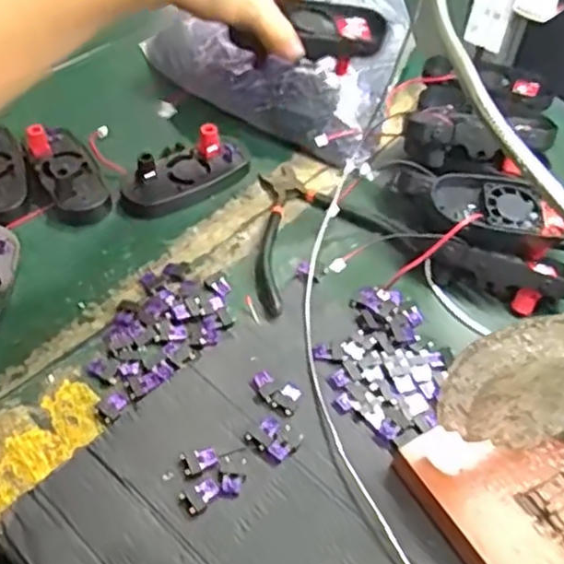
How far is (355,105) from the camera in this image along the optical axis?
22.25 inches

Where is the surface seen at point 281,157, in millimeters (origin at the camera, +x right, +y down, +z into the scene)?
(-1, -109, 583)

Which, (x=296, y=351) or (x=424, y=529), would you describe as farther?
(x=296, y=351)

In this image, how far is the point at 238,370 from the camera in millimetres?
442

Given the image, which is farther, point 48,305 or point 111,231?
point 111,231

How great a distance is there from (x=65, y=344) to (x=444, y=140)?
0.318m

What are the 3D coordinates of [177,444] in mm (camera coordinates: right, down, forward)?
(-64, 99, 405)

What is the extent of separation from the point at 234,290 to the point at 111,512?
0.177 meters

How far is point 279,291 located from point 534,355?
0.687 ft

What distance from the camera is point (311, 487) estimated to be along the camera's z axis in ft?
1.293

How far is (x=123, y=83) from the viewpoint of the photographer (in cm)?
65.6

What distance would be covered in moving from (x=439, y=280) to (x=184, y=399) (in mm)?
202

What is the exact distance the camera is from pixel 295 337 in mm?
459

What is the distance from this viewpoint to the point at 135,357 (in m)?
0.443

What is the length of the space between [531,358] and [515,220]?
0.193 metres

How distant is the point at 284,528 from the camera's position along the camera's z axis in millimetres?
377

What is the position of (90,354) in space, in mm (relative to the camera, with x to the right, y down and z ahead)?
(-130, 49, 447)

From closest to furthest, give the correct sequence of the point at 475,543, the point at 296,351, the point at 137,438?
the point at 475,543, the point at 137,438, the point at 296,351

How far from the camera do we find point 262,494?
1.274ft

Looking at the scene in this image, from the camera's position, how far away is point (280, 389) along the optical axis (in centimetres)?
43.2

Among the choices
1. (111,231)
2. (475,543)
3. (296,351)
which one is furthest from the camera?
(111,231)

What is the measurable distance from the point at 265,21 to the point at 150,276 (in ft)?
0.637

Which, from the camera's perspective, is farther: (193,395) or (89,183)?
(89,183)
